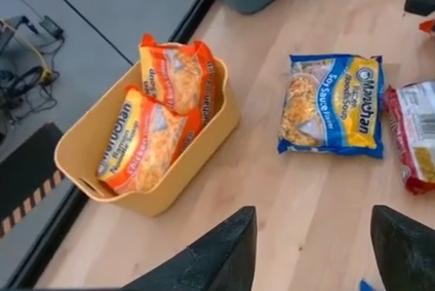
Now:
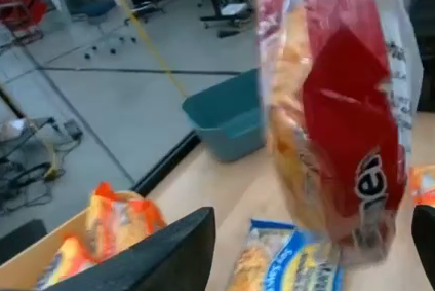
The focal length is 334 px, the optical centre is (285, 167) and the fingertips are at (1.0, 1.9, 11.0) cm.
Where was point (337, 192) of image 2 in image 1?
out of view
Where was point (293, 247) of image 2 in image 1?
[337, 72]
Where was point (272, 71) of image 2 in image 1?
out of view
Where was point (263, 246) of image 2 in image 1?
[308, 75]
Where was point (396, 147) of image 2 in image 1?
out of view
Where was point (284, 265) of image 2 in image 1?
[332, 87]
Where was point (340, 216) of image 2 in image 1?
out of view
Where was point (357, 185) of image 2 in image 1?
out of view
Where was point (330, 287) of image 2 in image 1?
[375, 100]
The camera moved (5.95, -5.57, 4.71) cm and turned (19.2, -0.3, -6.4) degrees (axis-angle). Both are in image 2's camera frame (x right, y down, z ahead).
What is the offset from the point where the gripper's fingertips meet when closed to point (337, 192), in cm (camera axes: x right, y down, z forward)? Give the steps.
In image 1: out of view, so can't triangulate
Depth by eye ≈ 9.5 cm
Right of the camera = (x - centre x) * depth / focal length = (337 - 285) * 9.5 / 334 = 1.5 cm
Down from the camera = (y - centre y) * depth / focal length = (192 - 167) * 9.5 / 334 = 0.7 cm
From the fingertips = (right, down, depth) - fingertips = (1.5, 0.7, 9.5) - (1.0, 1.9, 11.0) = (0.5, -1.2, -1.5) cm
Between the fingers? maybe
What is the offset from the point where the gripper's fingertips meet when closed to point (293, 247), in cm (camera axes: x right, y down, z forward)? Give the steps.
In image 1: (337, 72)
Lens distortion: small
With the camera's turn undone = (337, 72) rotated by (-19.2, 0.3, 6.4) degrees = (341, 192)
Parallax in y = 192 - 247 = -55 px
Pixels from centre = 192 - 167 = 25 px
Depth = (focal length * move down - pixels from centre * move ahead) / parallax = (334 * (-5.57) - 25 * 4.71) / (-55) = (-1860.38 - 117.75) / (-55) = -1978.13 / (-55) = 36.0 cm
Right of the camera = (x - centre x) * depth / focal length = (293 - 285) * 36.0 / 334 = 0.9 cm
Down from the camera = (y - centre y) * depth / focal length = (247 - 167) * 36.0 / 334 = 8.6 cm
From the fingertips = (right, down, depth) - fingertips = (0.9, 8.6, 36.0) - (1.0, 1.9, 11.0) = (-0.1, 6.7, 25.0) cm
Between the fingers? no
